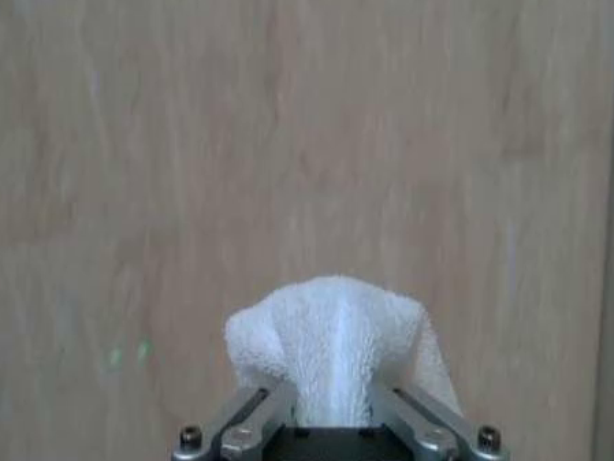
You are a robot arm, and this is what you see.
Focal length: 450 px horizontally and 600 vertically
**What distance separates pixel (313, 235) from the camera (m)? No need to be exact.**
Relative to the camera, pixel (313, 235) sits at a depth of 0.30 m.

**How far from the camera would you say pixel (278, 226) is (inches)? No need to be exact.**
Pixel (278, 226) lies at roughly 12 in from the camera.

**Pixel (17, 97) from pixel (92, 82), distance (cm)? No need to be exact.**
Measured point to point, pixel (17, 97) and pixel (92, 82) are 5 cm apart.

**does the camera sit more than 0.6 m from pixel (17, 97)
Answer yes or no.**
no

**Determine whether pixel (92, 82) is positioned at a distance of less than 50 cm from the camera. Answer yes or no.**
yes

